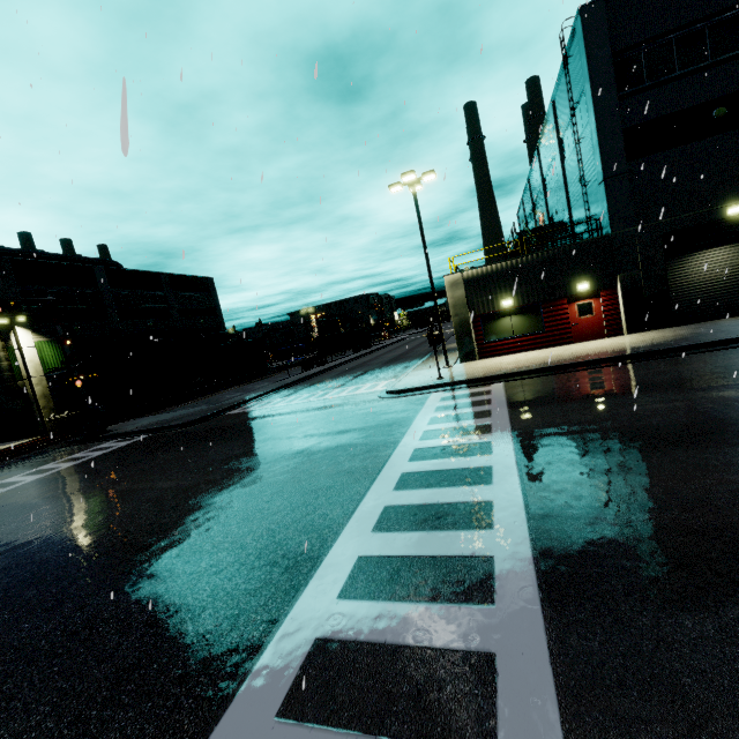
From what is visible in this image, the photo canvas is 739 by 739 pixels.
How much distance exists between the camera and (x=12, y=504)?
12375 millimetres

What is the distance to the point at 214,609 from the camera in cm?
486

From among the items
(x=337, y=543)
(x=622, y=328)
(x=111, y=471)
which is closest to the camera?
(x=337, y=543)

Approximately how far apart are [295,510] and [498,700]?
4931 millimetres

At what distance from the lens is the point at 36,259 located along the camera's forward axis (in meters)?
33.2

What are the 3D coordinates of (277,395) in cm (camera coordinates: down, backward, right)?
(185, -2634, -654)

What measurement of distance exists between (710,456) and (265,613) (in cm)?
711

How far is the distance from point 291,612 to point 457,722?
2291 mm

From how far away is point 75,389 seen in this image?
2300cm

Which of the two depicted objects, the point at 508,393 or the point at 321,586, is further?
the point at 508,393

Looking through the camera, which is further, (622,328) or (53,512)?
(622,328)

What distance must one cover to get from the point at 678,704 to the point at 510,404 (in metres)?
9.00

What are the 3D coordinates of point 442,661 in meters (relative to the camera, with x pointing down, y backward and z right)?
(2.71, -3.44, 0.68)

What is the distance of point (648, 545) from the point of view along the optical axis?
4.32 m

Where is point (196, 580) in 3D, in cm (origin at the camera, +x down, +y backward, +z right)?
(320, -561, -262)

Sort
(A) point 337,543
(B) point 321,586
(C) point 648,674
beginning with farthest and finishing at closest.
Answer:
(A) point 337,543, (B) point 321,586, (C) point 648,674

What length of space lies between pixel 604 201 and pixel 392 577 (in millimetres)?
20053

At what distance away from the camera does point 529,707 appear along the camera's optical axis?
2.89 metres

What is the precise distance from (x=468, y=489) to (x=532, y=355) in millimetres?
13417

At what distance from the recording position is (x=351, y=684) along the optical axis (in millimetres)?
3404

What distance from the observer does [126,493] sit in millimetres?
10766

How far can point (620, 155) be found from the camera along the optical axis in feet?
55.5

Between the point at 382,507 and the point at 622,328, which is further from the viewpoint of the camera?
the point at 622,328
